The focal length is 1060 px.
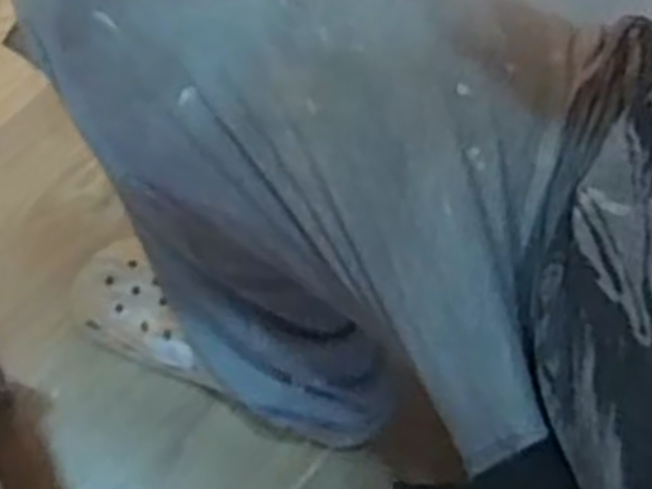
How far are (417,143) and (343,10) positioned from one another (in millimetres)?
71

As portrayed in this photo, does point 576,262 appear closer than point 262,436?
Yes

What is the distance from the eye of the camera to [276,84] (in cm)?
49.1

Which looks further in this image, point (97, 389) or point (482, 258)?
point (97, 389)

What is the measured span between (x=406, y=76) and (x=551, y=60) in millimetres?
79

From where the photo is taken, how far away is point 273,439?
87.8 cm

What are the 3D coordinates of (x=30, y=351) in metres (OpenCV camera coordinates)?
(-0.243, 0.089, 0.861)

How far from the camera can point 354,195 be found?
50.3 cm

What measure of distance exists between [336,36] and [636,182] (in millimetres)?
147

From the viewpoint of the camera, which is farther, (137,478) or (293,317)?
(137,478)

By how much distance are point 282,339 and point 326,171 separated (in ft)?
0.847

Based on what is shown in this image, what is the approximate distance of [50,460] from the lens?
84.9 centimetres

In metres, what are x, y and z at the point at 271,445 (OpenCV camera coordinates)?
(-0.046, 0.162, 0.878)

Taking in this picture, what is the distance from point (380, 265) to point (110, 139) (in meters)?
0.148

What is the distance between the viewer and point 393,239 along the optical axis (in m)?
0.501

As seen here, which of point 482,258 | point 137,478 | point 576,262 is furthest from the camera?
point 137,478

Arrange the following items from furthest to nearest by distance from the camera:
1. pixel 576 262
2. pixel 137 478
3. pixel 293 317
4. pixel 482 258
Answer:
1. pixel 137 478
2. pixel 293 317
3. pixel 482 258
4. pixel 576 262

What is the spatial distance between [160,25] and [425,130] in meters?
0.133

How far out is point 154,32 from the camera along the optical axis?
18.93 inches

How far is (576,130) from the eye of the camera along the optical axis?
1.752 ft

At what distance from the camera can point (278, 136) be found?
0.504 meters

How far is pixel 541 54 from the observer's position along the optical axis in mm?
539

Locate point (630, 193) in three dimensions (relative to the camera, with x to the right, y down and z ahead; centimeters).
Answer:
(11.9, -2.1, 44.5)
